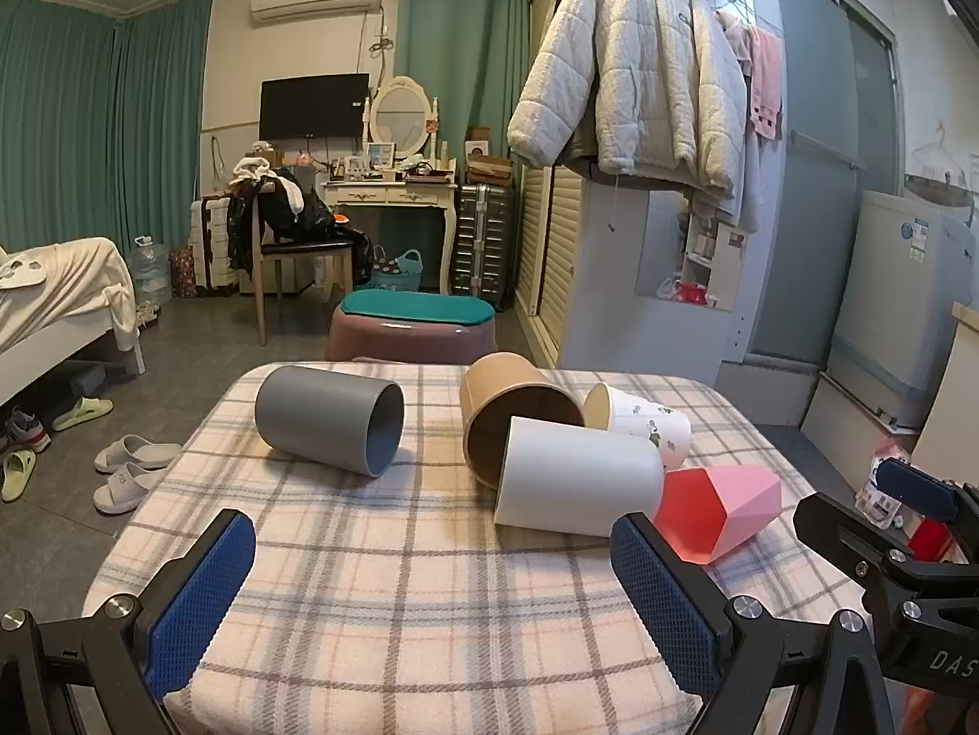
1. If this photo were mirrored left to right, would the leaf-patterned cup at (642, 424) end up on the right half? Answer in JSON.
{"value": "no"}
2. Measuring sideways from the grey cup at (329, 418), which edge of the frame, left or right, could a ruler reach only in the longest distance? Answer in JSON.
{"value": "right"}
